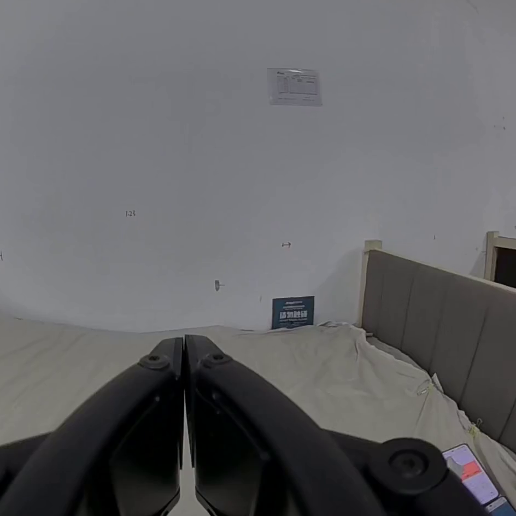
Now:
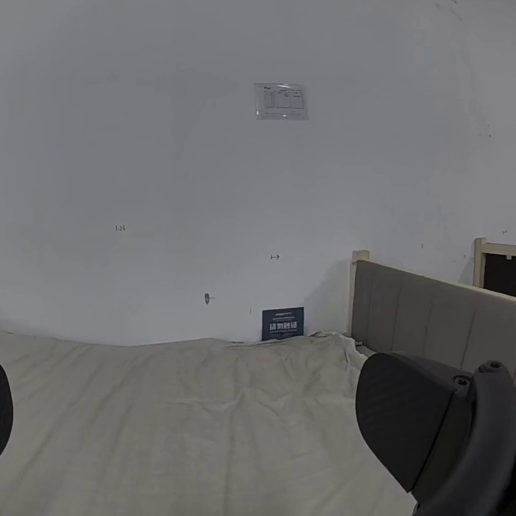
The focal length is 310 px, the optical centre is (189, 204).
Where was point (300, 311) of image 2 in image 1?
[311, 300]
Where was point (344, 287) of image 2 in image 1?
[355, 277]
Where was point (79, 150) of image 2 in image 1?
[89, 135]
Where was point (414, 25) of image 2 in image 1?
[429, 13]
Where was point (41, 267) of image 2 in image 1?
[50, 252]
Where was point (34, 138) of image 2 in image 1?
[44, 123]
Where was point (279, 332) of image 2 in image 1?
[289, 321]
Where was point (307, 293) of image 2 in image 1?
[318, 282]
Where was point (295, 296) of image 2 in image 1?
[306, 285]
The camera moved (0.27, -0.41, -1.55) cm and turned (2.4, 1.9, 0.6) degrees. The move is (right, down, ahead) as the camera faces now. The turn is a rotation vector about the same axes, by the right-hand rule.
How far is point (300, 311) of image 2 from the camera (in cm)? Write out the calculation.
In image 1: (311, 300)
Lens distortion: too large to triangulate
Depth by eye ≈ 117.7 cm
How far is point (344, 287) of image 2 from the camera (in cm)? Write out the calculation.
In image 1: (355, 277)
Lens distortion: too large to triangulate
Depth by eye ≈ 117.6 cm
